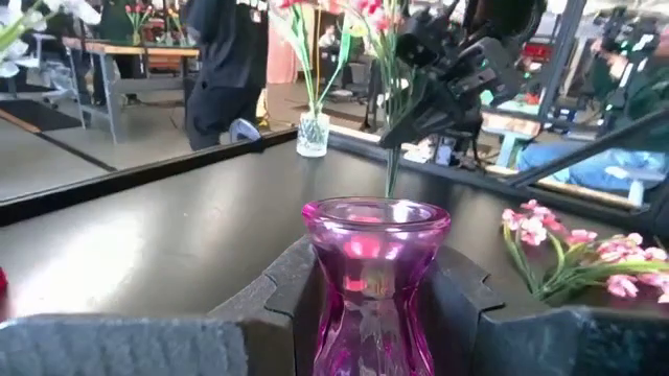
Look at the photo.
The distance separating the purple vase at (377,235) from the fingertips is 1.2 inches.
